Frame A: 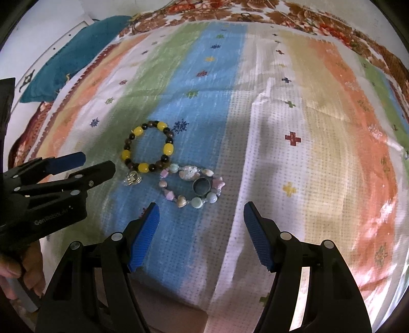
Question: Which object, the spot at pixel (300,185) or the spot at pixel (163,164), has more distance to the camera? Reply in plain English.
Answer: the spot at pixel (163,164)

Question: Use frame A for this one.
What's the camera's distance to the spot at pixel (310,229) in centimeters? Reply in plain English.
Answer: Depth: 12 cm.

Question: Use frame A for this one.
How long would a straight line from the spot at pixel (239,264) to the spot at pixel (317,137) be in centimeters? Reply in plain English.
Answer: Around 17 cm.

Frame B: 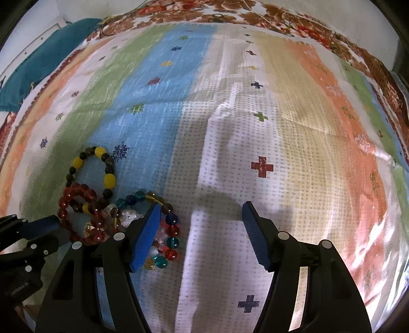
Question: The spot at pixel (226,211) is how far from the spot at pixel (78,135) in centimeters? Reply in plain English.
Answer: Straight line: 21 cm.

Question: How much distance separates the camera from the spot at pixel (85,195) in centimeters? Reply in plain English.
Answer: Approximately 11 cm.

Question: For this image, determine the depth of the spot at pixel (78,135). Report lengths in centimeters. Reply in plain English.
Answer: The spot at pixel (78,135) sits about 16 cm away.

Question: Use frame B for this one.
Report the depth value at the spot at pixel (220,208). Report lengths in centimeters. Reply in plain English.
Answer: Somewhere near 12 cm.

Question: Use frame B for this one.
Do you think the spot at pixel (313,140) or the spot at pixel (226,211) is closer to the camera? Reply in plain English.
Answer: The spot at pixel (226,211) is nearer the lens.

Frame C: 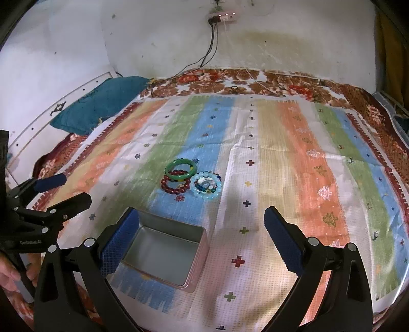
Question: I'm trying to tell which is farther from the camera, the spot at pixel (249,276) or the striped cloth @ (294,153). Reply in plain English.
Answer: The more distant is the striped cloth @ (294,153).

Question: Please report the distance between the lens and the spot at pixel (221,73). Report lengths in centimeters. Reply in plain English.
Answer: It's 86 cm away.

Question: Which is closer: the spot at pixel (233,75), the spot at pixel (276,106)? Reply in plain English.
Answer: Closer: the spot at pixel (276,106)

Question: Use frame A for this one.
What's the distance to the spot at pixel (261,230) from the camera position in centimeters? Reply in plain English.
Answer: That's 8 cm.

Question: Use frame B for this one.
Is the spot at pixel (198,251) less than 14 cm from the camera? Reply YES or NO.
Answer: YES.

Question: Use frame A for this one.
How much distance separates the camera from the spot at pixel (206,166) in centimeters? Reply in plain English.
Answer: The spot at pixel (206,166) sits about 17 cm away.

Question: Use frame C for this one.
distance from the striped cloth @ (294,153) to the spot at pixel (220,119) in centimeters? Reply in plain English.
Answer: It comes to 28 cm.

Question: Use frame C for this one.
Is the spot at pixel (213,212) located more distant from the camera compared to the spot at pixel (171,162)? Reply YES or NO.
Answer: NO.

